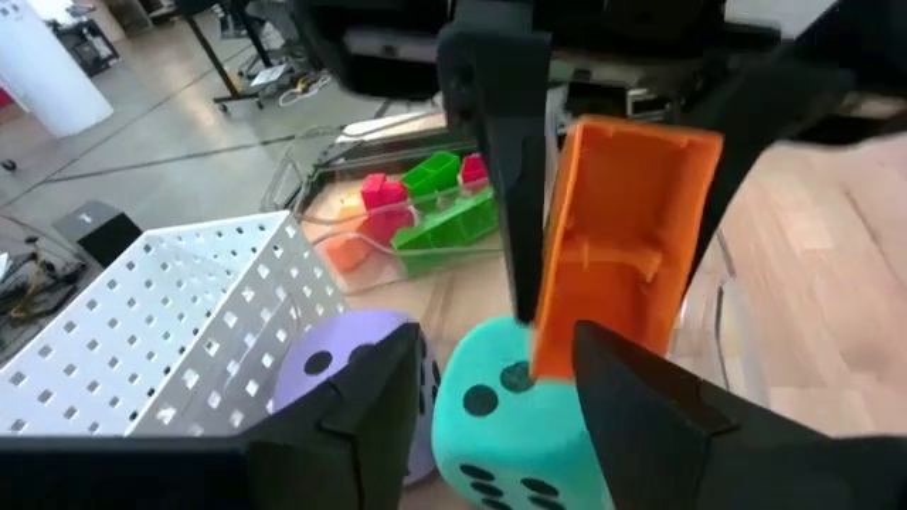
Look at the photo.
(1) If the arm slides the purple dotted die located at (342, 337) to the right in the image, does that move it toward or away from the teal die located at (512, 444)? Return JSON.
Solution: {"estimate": "toward"}
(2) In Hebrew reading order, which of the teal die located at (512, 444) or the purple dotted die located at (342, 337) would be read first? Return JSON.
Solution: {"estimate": "the teal die"}
